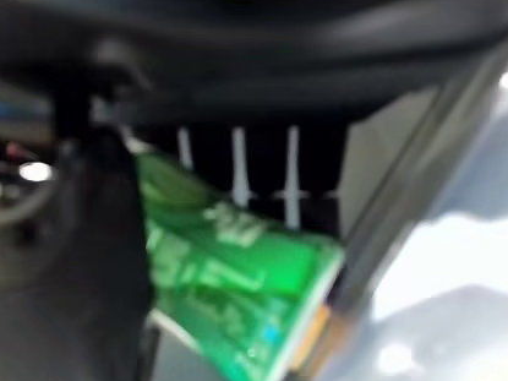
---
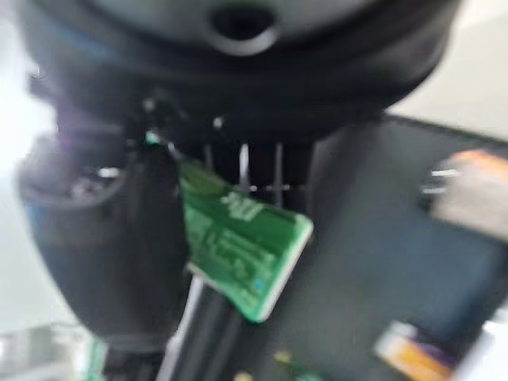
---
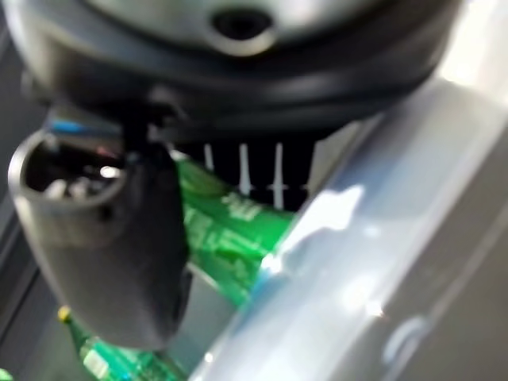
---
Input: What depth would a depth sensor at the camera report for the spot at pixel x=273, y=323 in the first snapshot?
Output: 9.8 cm.
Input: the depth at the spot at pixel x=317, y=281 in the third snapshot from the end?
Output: 10.1 cm.
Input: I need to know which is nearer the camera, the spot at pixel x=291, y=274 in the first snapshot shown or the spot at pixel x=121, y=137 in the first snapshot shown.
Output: The spot at pixel x=121, y=137 in the first snapshot shown.
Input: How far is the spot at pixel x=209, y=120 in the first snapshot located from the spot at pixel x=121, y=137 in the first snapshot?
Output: 2.1 cm.
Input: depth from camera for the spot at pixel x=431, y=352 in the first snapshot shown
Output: 8.8 cm.
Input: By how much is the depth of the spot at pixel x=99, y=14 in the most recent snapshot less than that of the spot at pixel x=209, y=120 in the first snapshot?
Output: 4.5 cm.
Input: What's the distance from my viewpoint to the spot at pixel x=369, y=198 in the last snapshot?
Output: 7.9 cm.
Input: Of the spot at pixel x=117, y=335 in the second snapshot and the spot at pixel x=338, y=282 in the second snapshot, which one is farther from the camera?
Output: The spot at pixel x=338, y=282 in the second snapshot.
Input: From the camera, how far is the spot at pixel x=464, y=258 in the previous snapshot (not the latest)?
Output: 41.1 cm.
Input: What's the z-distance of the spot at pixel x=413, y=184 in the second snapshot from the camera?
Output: 47.8 cm.
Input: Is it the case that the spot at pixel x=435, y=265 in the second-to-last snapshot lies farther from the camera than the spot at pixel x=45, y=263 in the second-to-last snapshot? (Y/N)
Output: Y.
